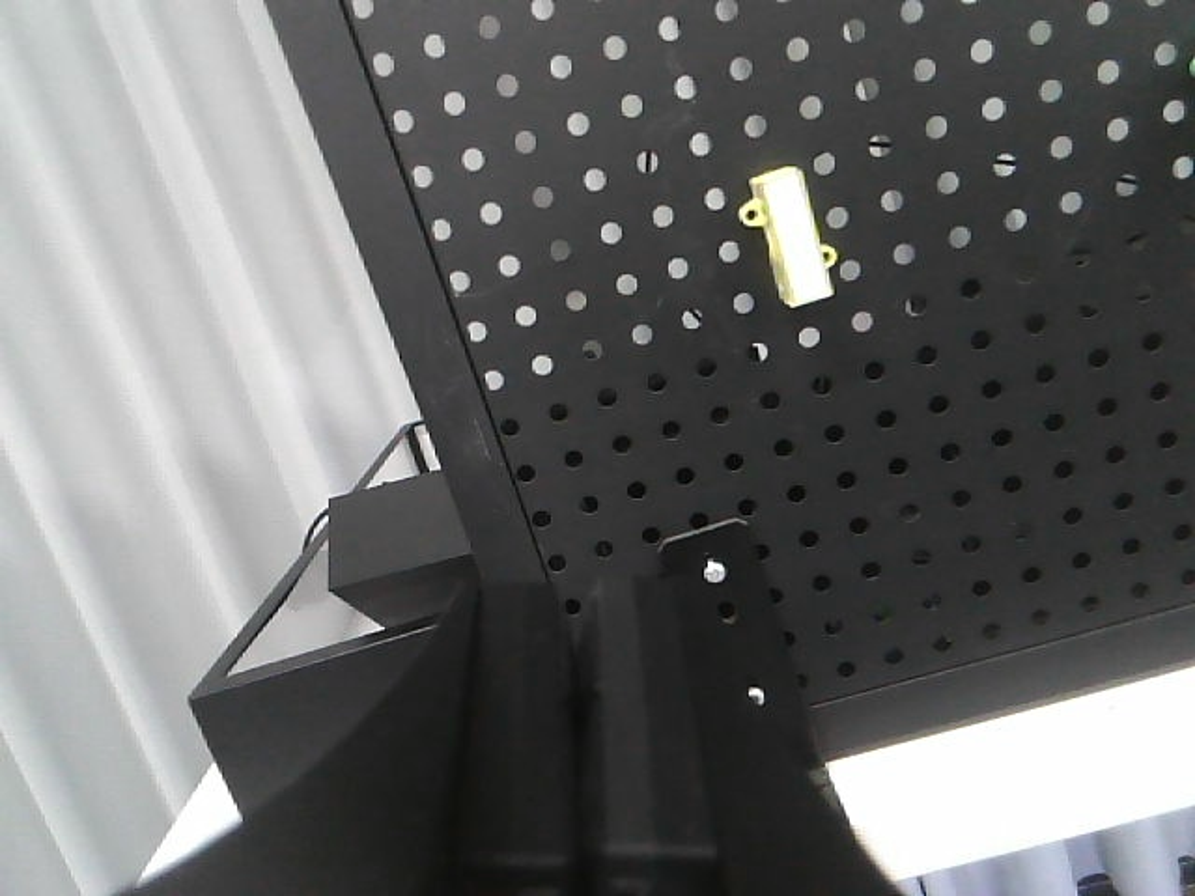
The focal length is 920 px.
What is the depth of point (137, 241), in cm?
99.5
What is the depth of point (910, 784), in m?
0.30
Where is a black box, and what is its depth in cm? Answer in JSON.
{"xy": [393, 542], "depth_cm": 35.0}
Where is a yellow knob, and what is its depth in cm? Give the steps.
Location: (792, 234)
Edge pixels: (762, 172), (814, 300)
Size in pixels = sqrt((814 - 762)^2 + (300 - 172)^2) = 138 px
Real size: about 3.8 cm
Distance from the camera = focal length * real size / size in pixels = 920 * 3.8 / 138 = 25.3 cm
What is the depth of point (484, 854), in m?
0.07
